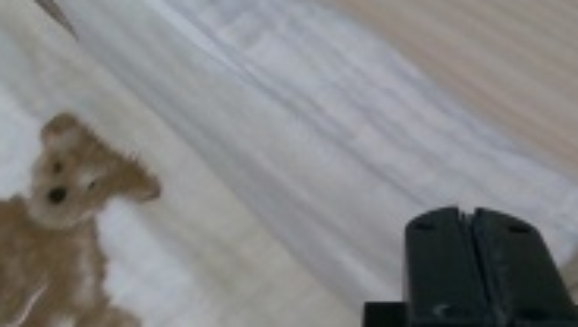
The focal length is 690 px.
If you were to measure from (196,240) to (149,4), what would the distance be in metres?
0.07

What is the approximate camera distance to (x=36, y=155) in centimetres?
20.7

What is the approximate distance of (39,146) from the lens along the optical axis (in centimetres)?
20.9

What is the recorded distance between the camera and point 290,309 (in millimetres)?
168

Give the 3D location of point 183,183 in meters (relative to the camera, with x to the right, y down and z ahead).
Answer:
(-0.028, 0.006, 0.195)

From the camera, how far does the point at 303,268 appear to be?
175 millimetres

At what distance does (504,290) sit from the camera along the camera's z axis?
7.7 cm

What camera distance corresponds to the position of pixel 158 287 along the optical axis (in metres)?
0.18

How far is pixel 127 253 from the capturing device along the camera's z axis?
0.18 m

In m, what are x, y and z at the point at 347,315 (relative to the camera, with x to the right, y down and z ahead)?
(0.014, 0.037, 0.165)

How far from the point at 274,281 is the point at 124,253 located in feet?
0.13

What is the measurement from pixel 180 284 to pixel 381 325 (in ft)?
0.33

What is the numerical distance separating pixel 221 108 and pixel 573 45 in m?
0.11

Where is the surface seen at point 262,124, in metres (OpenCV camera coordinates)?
(-0.006, -0.009, 0.171)

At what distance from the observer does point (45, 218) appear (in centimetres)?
19.3

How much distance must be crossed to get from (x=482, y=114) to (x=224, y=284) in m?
0.09

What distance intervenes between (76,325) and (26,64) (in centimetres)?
9.4

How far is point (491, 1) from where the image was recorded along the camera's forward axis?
8.85 inches
